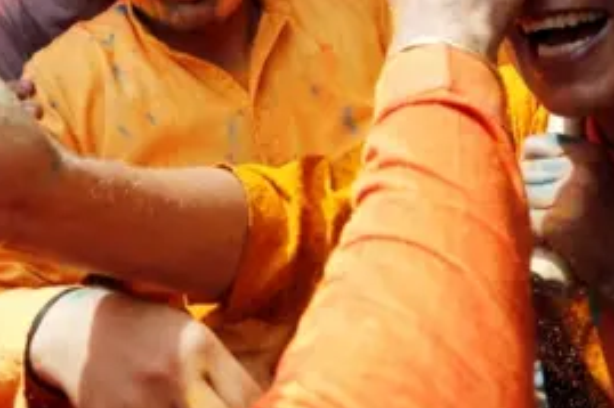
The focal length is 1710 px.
If you measured from the camera, would pixel [268, 245] or the shirt sleeve cuff at [439, 80] be closer?

Comparing pixel [268, 245] and the shirt sleeve cuff at [439, 80], the smaller distance from the camera belongs to the shirt sleeve cuff at [439, 80].

If you measured from the camera, would the man wearing orange kurta at [163, 110] or pixel [464, 313] be closer?

Comparing the man wearing orange kurta at [163, 110] and pixel [464, 313], the smaller distance from the camera belongs to pixel [464, 313].

If you measured from the camera, would pixel [138, 331] or pixel [407, 290] be closer?

Comparing pixel [138, 331] and pixel [407, 290], the smaller distance from the camera belongs to pixel [407, 290].

I'm wondering how far the shirt sleeve cuff at [439, 80] is from the man wearing orange kurta at [163, 110]. Report lengths in mm.

In the real scene, the man wearing orange kurta at [163, 110] and the shirt sleeve cuff at [439, 80] are separated by 517 millimetres, point to point.

I'd like to know the distance between pixel [407, 290] and pixel [464, 313]. Report lengths in mm.

Pixel [407, 290] and pixel [464, 313] sit about 34 millimetres from each other.

